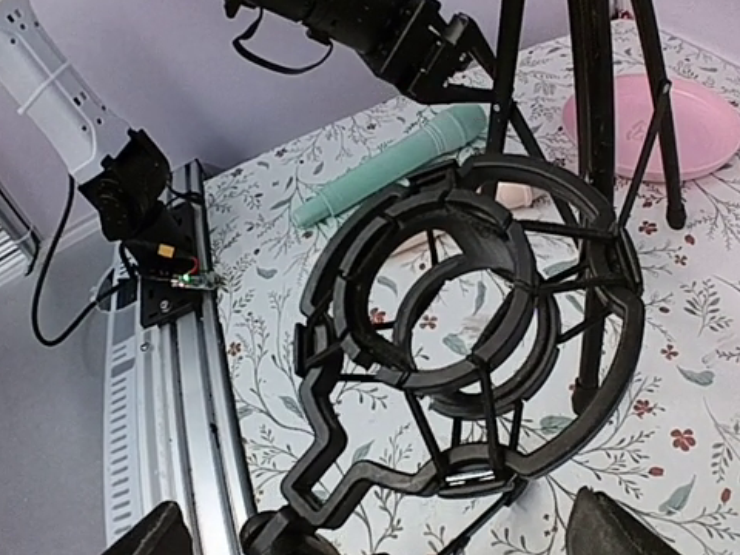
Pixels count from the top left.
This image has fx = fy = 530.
How far does the camera sit from the spot at pixel (191, 326)? (Unit: mm) -> 486 mm
What is the depth value of the spot at pixel (326, 79)? (Unit: mm) -> 717 mm
Measure how far the spot at pixel (326, 79) and the spot at pixel (187, 278) are from each other. (Unit: mm) -> 371 mm
i need the depth for the spot at pixel (350, 245)
(Unit: mm) -> 138 mm
What's the range from the camera to the spot at pixel (446, 299)? (Unit: mm) -> 425 mm
distance camera the spot at pixel (187, 278)
(Unit: mm) -> 515 mm
